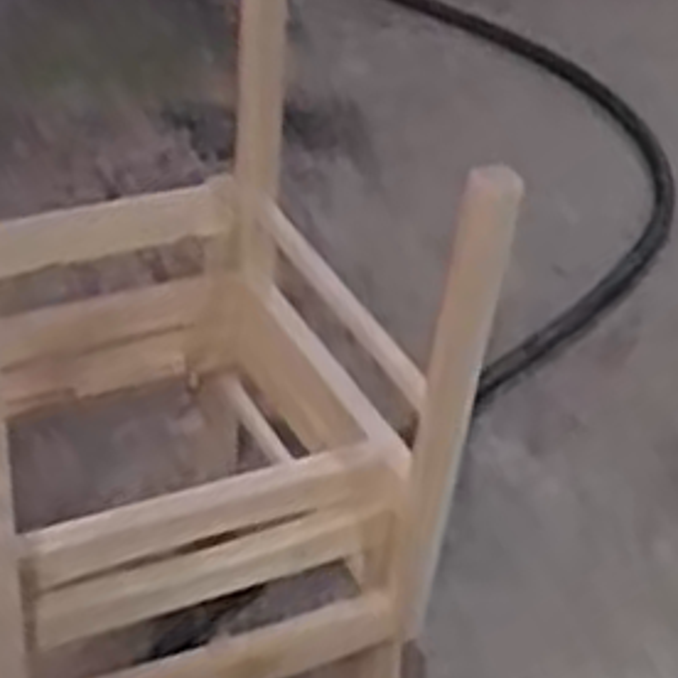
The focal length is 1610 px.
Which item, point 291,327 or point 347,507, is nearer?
point 347,507

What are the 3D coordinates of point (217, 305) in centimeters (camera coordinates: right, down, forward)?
(-13.3, -3.7, 178.3)

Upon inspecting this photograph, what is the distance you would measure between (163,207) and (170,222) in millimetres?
21

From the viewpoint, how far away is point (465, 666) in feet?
6.419

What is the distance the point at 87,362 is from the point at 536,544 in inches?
27.93

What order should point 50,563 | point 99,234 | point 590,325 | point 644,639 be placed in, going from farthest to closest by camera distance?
1. point 590,325
2. point 644,639
3. point 99,234
4. point 50,563

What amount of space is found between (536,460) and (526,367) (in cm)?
23.8

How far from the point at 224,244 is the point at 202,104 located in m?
1.221

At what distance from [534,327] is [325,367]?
83.6cm

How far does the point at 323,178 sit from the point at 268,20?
42.71 inches

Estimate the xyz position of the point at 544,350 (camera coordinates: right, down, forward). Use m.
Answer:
(0.316, 0.017, 2.472)

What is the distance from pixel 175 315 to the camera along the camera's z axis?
1.782 m

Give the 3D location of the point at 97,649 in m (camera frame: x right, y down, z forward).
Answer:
(-0.241, 0.311, 1.647)

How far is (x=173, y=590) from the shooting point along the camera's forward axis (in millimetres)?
1515

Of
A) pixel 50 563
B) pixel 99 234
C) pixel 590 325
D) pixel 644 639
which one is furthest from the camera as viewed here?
pixel 590 325

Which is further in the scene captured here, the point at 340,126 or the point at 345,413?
the point at 340,126

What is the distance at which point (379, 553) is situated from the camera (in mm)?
1586

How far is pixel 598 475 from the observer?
2230mm

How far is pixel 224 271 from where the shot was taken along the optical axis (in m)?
1.779

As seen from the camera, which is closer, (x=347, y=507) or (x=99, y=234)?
(x=347, y=507)

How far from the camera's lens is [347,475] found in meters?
1.532

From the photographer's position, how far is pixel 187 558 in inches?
58.80

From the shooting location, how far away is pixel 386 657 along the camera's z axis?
1.731 metres
